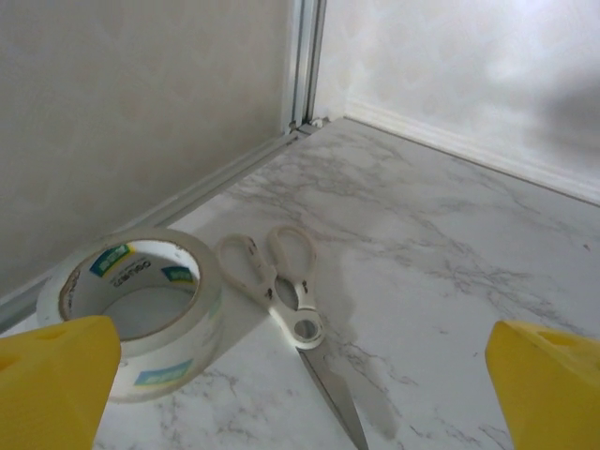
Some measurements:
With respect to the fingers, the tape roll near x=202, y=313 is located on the left.
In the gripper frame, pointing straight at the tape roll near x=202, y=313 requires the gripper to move down.
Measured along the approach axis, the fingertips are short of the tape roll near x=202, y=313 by 0.089 m.
